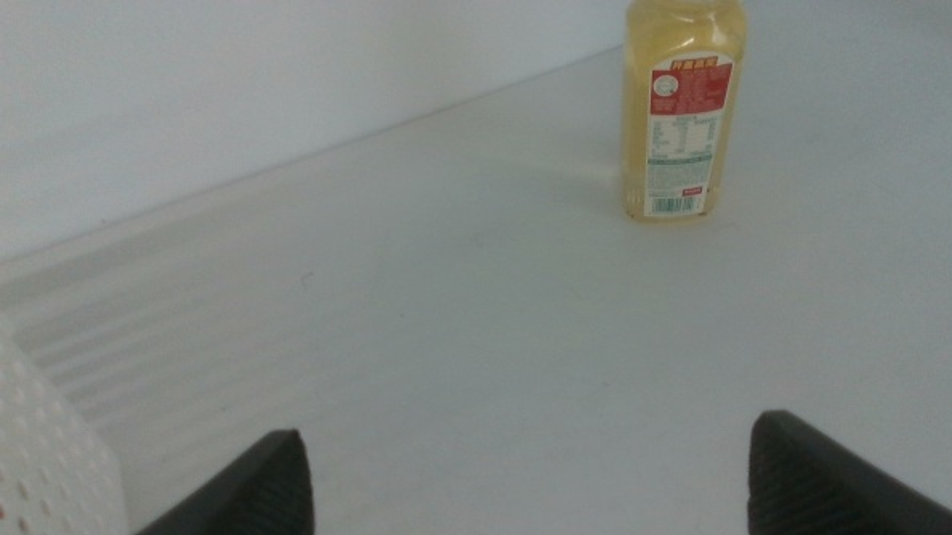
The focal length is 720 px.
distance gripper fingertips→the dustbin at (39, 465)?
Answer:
approximately 0.273 m
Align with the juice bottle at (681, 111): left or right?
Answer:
right
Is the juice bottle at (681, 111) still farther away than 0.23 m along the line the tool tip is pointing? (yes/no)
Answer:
yes
